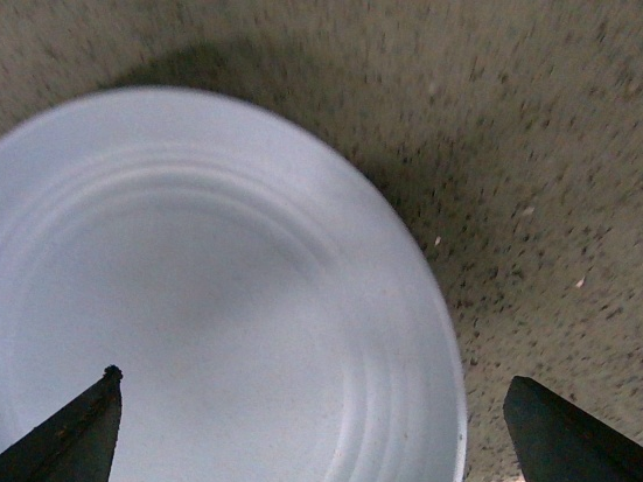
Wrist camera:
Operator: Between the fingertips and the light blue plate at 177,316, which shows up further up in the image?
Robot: the light blue plate at 177,316
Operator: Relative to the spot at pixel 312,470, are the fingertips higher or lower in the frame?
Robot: higher
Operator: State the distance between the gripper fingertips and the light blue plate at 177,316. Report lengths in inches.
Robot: ~3.6 inches
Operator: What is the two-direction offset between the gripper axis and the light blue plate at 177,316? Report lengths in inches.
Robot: 1.7 inches left / 1.2 inches down
